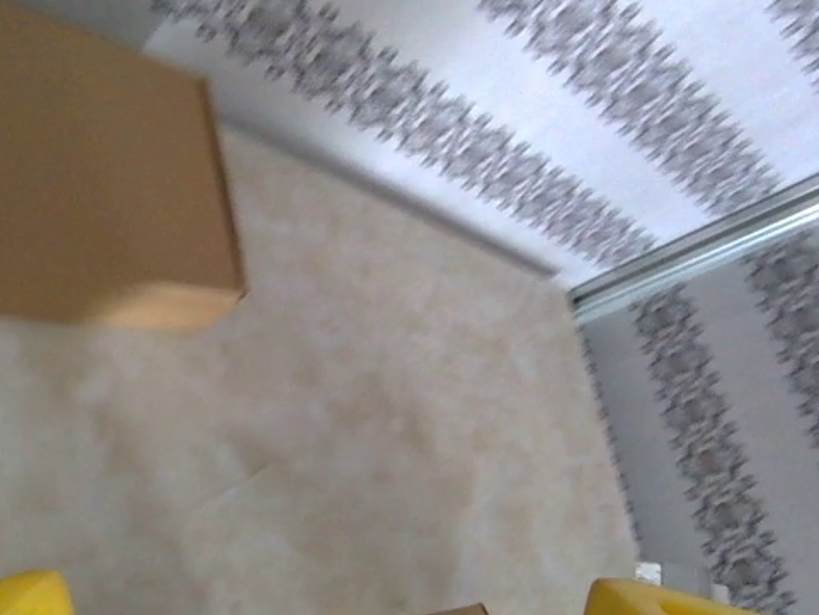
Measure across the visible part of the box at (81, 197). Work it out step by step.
True size ≈ 16.0 cm
Edges: (75, 29), (87, 320)
Size in the image = sqrt((87 - 75)^2 + (320 - 29)^2) = 291 px
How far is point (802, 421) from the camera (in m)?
0.679
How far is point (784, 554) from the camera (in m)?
0.670
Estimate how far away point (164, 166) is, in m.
0.371
